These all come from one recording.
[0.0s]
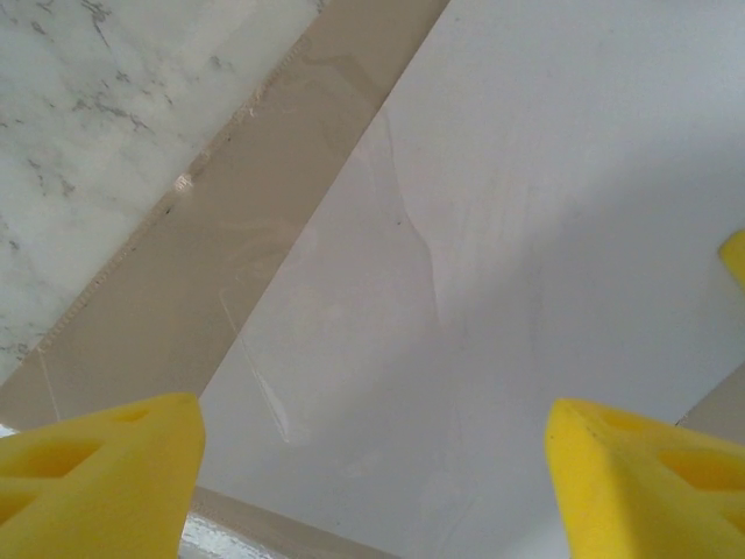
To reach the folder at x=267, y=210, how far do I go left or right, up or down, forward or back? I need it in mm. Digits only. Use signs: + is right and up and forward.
-40, +12, +88
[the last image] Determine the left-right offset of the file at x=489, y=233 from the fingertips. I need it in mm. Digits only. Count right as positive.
+50
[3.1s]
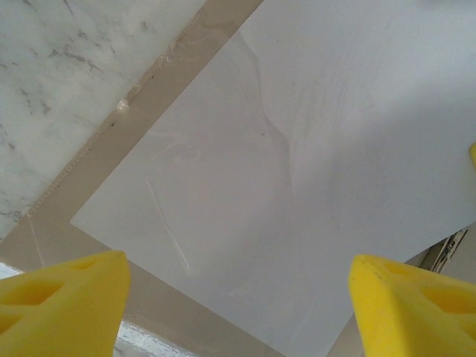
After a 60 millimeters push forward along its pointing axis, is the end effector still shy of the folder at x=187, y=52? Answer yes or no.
Yes.
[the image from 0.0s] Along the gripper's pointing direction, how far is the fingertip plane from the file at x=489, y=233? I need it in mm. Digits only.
121
